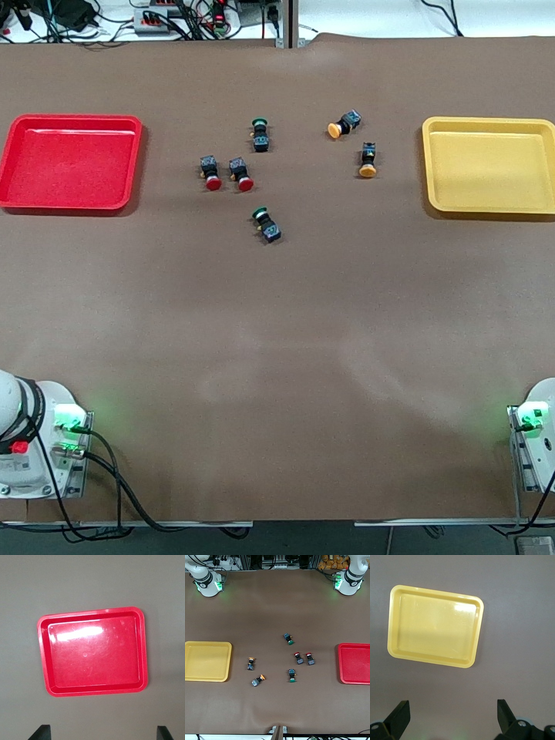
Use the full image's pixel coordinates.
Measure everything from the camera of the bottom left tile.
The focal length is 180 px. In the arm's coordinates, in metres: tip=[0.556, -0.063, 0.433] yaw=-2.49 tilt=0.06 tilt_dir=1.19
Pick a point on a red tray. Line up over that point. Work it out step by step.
Red tray: pixel (93, 650)
Spot straight below the gripper: (119, 671)
Offset right in the picture ≈ -0.086 m
Offset up in the picture ≈ 0.068 m
Picture right, in the arm's axes = (cos(yaw), sin(yaw)) = (cos(-2.49), sin(-2.49)) = (-0.795, -0.606)
Picture up, in the arm's axes = (-sin(yaw), cos(yaw)) = (0.606, -0.795)
Move = offset right · picture right + offset up · picture up = -0.086 · (-0.795, -0.606) + 0.068 · (0.606, -0.795) = (0.110, -0.002) m
New position = tip + move = (0.556, -0.063) + (0.110, -0.002) = (0.666, -0.065) m
Distance to move = √(0.110² + (-0.002)²) = 0.110 m
Lined up before the move (within 0.02 m)? 0.110 ≥ 0.02, so no
